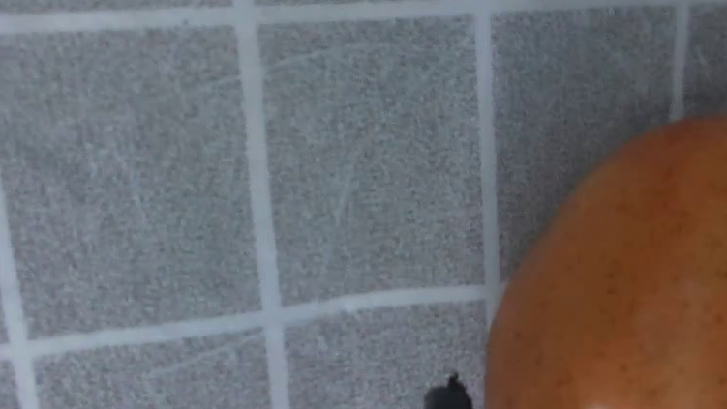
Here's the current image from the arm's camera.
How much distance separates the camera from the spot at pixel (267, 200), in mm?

143mm.

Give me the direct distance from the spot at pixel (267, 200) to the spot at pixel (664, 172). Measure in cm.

6.1cm.

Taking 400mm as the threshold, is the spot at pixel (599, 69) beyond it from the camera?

No.

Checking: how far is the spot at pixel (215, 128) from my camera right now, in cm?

13.8cm.

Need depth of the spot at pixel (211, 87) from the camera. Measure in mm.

137mm.

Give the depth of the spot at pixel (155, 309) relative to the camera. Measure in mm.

141mm.

